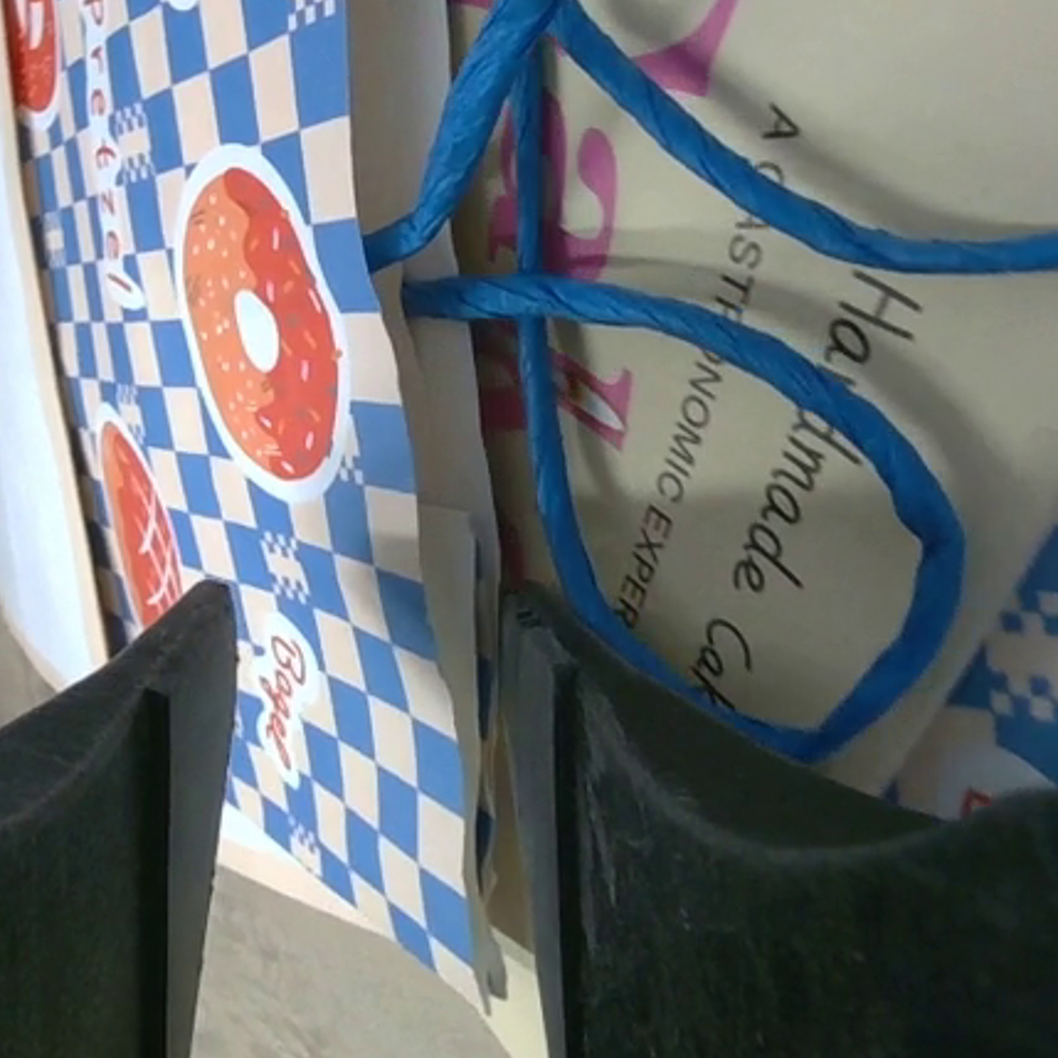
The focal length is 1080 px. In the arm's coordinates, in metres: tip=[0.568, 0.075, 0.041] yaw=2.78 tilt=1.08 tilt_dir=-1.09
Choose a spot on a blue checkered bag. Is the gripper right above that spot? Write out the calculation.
Blue checkered bag: pixel (265, 376)
Spot straight below the gripper: (368, 597)
Error right in the picture ≈ -0.020 m
Error up in the picture ≈ 0.029 m
Picture right, in the arm's axes = (cos(yaw), sin(yaw)) = (cos(2.78), sin(2.78)) = (-0.935, 0.354)
Picture up, in the arm's axes = (-sin(yaw), cos(yaw)) = (-0.354, -0.935)
Move = error right · picture right + error up · picture up = -0.020 · (-0.935, 0.354) + 0.029 · (-0.354, -0.935) = (0.008, -0.034) m
Goal = tip + move = (0.568, 0.075) + (0.008, -0.034) = (0.576, 0.041) m
Distance to move = √(0.008² + (-0.034)²) = 0.035 m
Lined up (within 0.02 m)? 0.035 ≥ 0.02, so no
